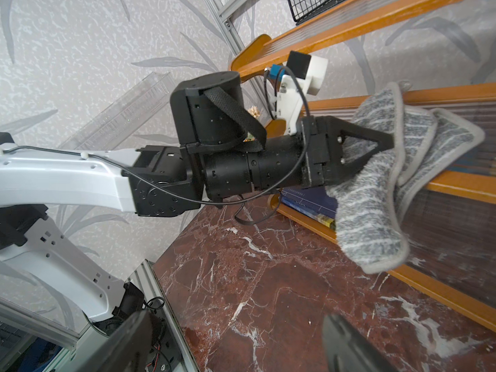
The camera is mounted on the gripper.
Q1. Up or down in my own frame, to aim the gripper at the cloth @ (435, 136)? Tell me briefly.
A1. Move the gripper up.

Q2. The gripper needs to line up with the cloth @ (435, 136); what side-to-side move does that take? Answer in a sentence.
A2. Taken left-right from the claw, the cloth @ (435, 136) is located 20.1 cm to the right.

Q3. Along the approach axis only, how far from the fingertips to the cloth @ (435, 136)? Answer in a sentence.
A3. Ignoring sideways offset, the cloth @ (435, 136) is ahead of the fingertips along the gripper's axis by 16.7 cm.

